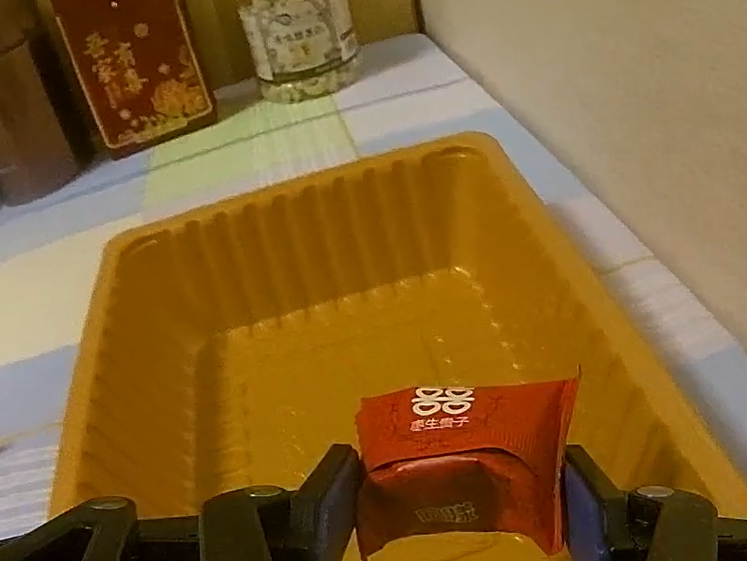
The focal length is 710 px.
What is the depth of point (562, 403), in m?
0.141
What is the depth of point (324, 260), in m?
0.368
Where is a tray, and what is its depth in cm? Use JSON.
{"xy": [243, 323], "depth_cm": 37.0}
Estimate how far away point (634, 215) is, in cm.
38.5
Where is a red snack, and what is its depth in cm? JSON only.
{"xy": [451, 458], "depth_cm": 13.0}
